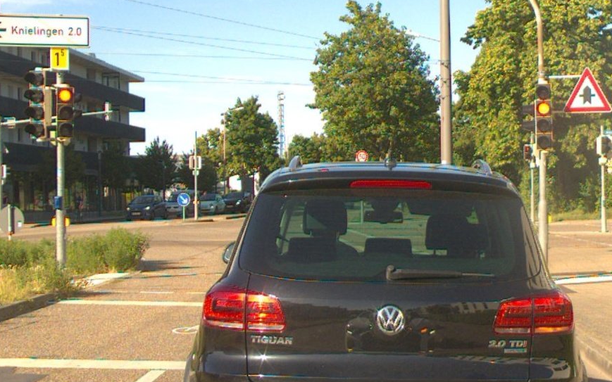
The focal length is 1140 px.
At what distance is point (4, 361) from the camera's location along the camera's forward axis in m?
10.5

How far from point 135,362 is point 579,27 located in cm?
4146

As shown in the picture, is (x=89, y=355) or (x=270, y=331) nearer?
(x=270, y=331)

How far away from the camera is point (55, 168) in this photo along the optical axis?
76.1 meters

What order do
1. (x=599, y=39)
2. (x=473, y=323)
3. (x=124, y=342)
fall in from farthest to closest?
1. (x=599, y=39)
2. (x=124, y=342)
3. (x=473, y=323)

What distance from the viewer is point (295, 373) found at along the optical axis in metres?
4.74

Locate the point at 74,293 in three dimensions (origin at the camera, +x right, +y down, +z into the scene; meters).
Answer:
(-3.33, 1.42, 16.82)

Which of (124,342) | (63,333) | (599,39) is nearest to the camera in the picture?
(124,342)

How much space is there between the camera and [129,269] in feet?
72.6

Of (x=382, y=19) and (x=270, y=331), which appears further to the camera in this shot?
(x=382, y=19)

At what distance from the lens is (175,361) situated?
10.5 meters

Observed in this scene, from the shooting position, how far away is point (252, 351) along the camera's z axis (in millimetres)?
4808

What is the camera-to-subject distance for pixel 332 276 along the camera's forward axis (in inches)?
187

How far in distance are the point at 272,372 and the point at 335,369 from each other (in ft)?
0.90

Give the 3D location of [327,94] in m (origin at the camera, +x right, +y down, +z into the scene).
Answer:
(1.36, -5.64, 69.78)

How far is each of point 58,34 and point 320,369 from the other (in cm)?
1585

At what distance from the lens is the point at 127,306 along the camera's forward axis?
51.0ft

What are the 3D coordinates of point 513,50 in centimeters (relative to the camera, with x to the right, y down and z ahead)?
(903, -586, 4892)

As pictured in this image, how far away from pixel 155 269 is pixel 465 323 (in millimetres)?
18188

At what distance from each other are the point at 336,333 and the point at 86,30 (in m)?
15.9

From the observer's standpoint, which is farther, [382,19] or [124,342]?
[382,19]

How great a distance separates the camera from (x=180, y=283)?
19.3m

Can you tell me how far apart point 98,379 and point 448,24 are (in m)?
43.5
